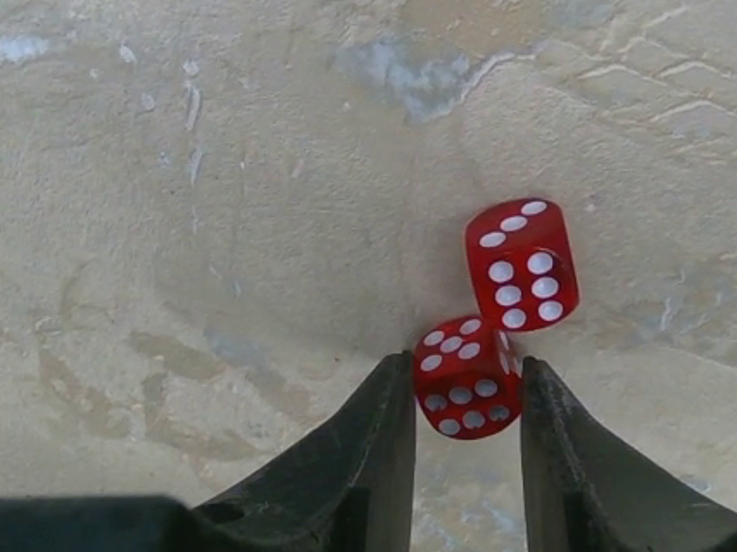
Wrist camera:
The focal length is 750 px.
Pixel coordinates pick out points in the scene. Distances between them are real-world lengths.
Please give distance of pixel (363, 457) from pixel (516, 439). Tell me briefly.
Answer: The 3D distance between pixel (363, 457) and pixel (516, 439) comes to 8.2 cm.
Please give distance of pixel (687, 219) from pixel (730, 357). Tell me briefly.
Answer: The 3D distance between pixel (687, 219) and pixel (730, 357) comes to 3.6 cm.
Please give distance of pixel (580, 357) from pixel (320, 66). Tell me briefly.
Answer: The 3D distance between pixel (580, 357) and pixel (320, 66) comes to 7.8 cm.
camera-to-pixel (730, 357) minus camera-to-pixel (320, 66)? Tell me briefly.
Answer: Relative to pixel (320, 66), pixel (730, 357) is further back by 2.2 cm.
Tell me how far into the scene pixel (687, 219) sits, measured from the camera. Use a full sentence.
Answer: From the look of it, pixel (687, 219) is 13.2 cm from the camera.
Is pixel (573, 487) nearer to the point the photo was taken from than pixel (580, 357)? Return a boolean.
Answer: true
